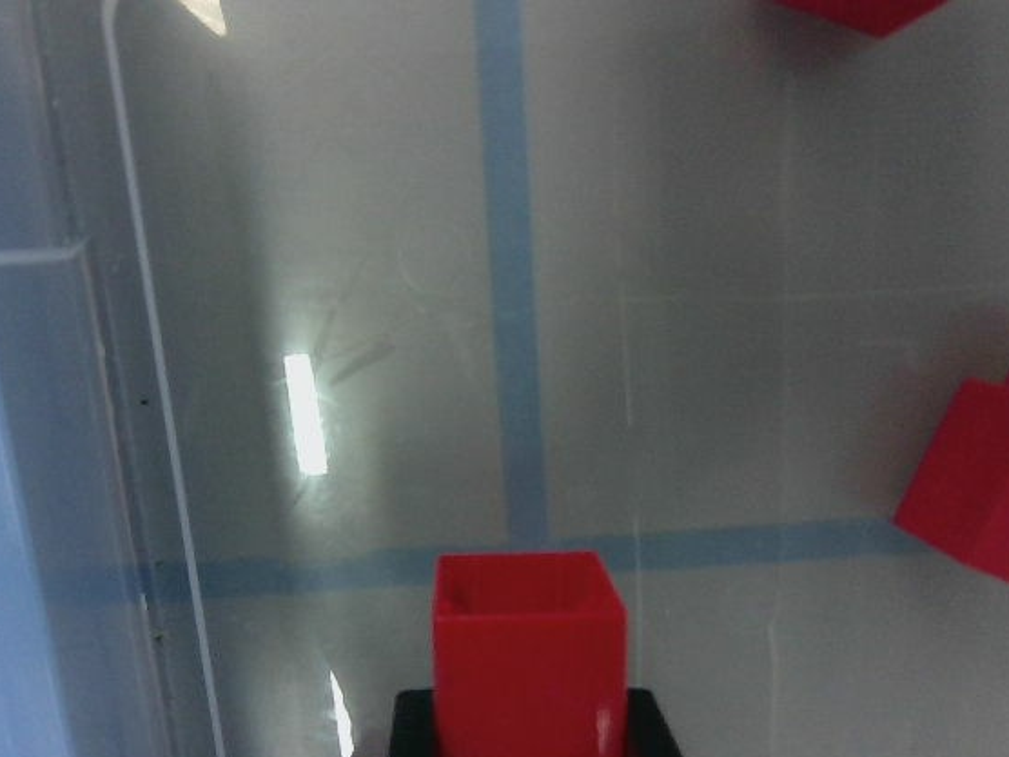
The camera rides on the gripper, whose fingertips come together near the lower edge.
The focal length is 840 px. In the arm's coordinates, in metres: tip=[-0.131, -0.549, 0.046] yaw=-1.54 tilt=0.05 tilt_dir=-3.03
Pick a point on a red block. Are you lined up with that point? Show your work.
Red block: pixel (968, 503)
Where the gripper would land: (523, 740)
Gap right in the picture ~ 0.091 m
Gap up in the picture ~ 0.040 m
Picture right, in the arm's axes = (cos(yaw), sin(yaw)) = (cos(-1.54), sin(-1.54)) = (0.031, -1.000)
Picture up, in the arm's axes = (-sin(yaw), cos(yaw)) = (1.000, 0.031)
Move = gap right * picture right + gap up * picture up = 0.091 * (0.031, -1.000) + 0.040 * (1.000, 0.031) = (0.043, -0.090) m
New position = tip + move = (-0.131, -0.549) + (0.043, -0.090) = (-0.088, -0.639) m
Length of the move = sqrt(0.043**2 + (-0.090)**2) = 0.100 m
Lined up (within 0.02 m)? 0.100 >= 0.02, so no
